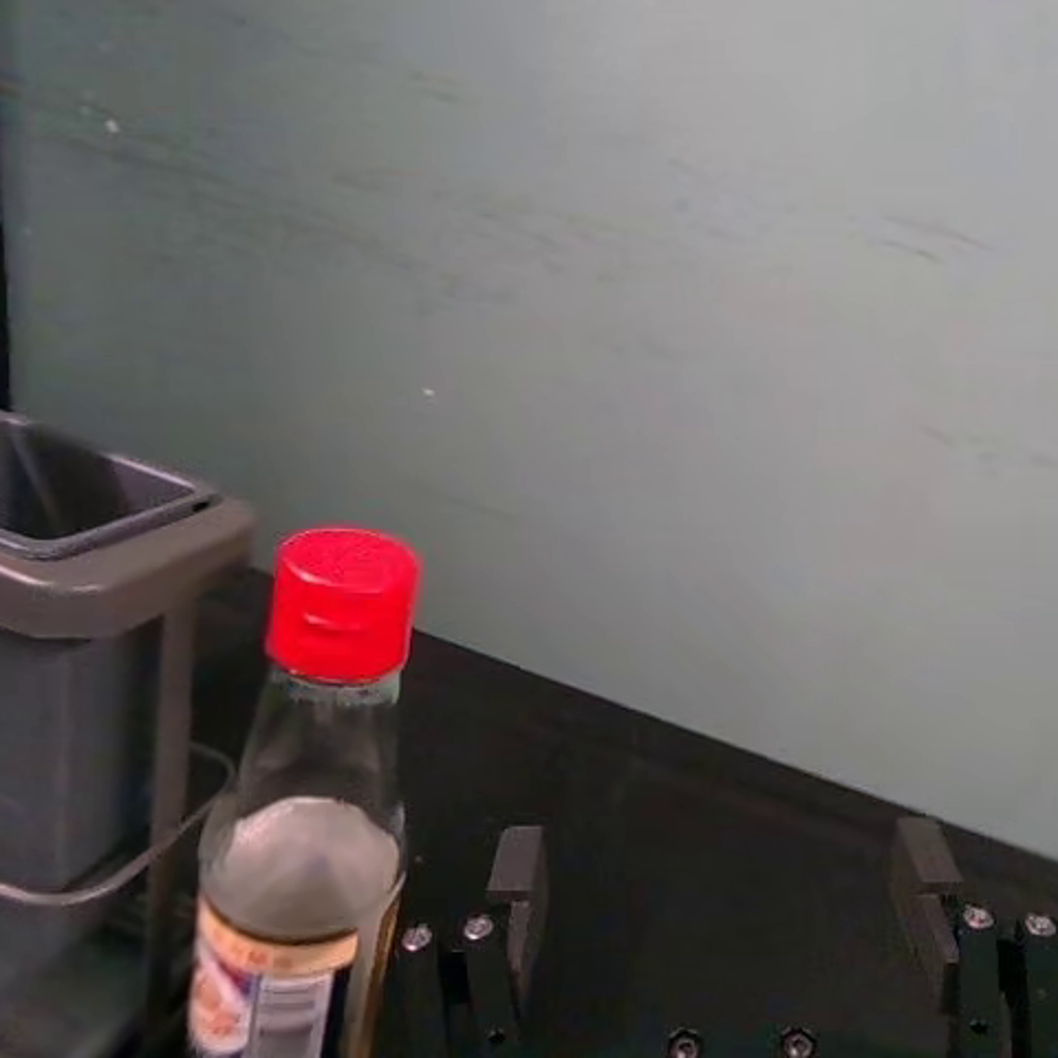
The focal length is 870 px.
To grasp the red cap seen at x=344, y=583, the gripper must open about 2.6 centimetres.
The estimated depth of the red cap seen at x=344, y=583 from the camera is 16.7 centimetres.
